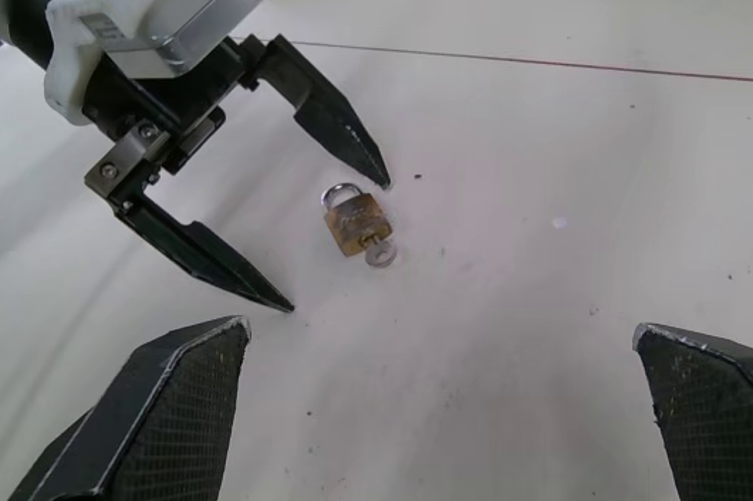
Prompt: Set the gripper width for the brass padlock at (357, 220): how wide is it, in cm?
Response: 2.2

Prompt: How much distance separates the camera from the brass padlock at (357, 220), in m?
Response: 0.225

